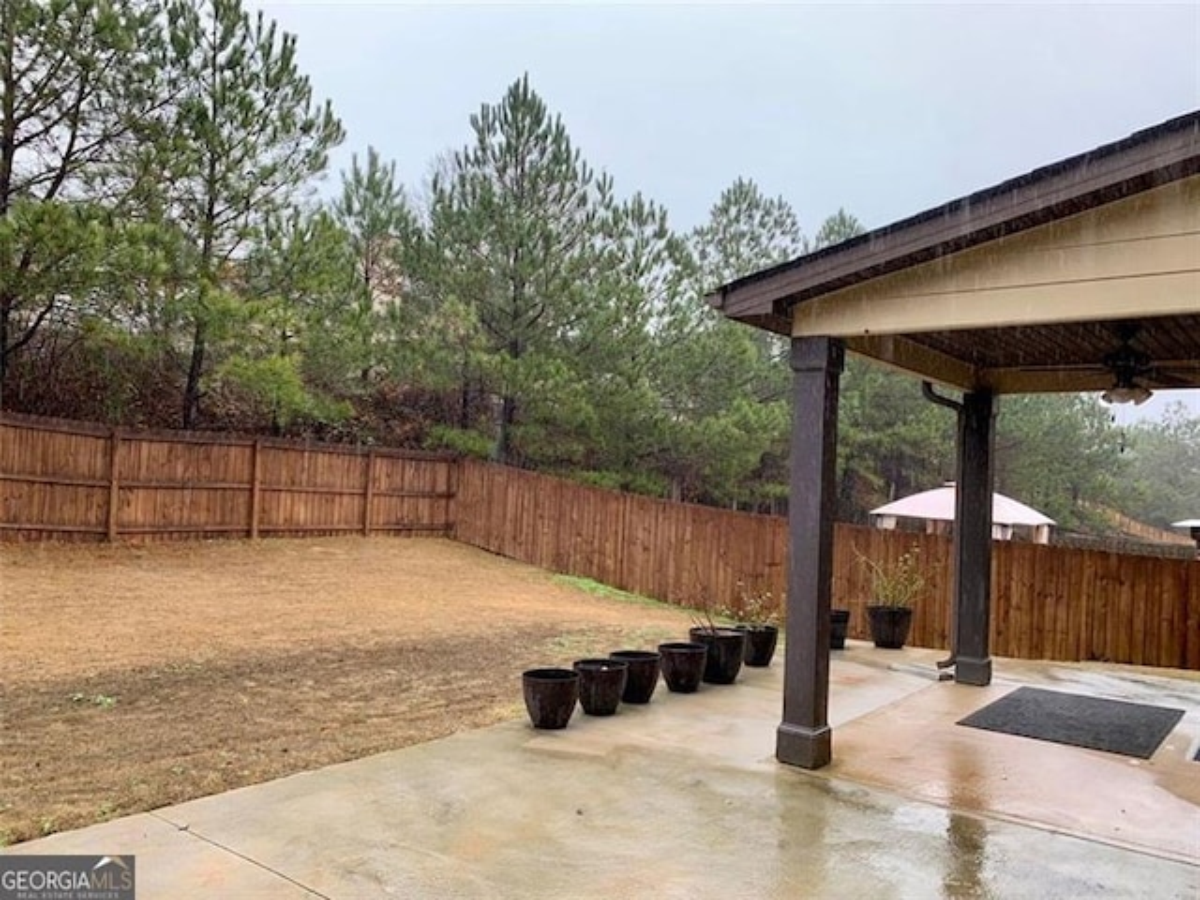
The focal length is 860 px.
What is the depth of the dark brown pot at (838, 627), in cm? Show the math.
Edges: (840, 608), (837, 650)
True span ≈ 38.7 cm
Span in pixels = √((840 - 837)² + (650 - 608)²) = 42 px
Depth = focal length × true span / span in pixels = 860 × 38.7 / 42 = 792.4 cm
